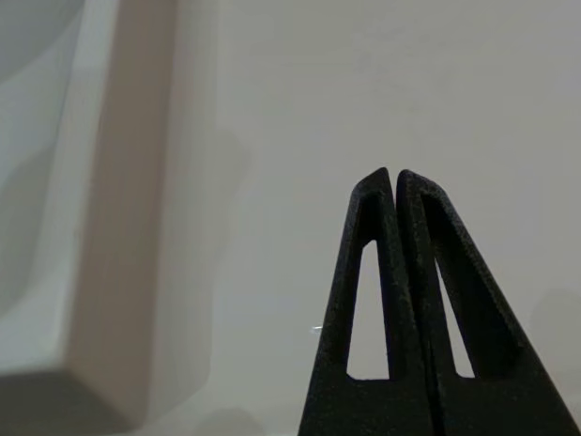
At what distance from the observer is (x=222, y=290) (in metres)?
0.239

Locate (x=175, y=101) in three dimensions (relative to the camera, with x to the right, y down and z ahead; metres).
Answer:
(-0.054, -0.055, 0.296)

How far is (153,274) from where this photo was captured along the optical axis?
246mm

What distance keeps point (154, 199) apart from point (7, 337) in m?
0.092

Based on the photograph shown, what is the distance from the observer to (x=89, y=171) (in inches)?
8.20

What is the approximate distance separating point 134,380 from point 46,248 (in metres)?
0.055

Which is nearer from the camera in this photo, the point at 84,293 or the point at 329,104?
the point at 84,293

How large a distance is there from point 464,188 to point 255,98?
0.355 ft

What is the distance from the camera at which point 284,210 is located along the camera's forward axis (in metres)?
0.255

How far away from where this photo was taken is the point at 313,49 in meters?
0.304

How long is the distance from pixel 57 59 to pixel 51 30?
0.090 feet

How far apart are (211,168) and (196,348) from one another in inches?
3.23

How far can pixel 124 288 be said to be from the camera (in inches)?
8.60

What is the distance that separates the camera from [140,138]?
252 mm

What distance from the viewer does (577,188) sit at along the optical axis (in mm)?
239

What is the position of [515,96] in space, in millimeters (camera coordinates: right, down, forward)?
(103, -56, 268)

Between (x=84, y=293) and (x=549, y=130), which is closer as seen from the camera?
(x=84, y=293)

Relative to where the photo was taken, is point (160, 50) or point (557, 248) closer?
point (557, 248)

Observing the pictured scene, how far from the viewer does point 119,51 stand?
0.805ft

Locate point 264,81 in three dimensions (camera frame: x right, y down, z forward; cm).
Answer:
(-1.2, -6.6, 29.6)

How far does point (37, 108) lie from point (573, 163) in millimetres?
276
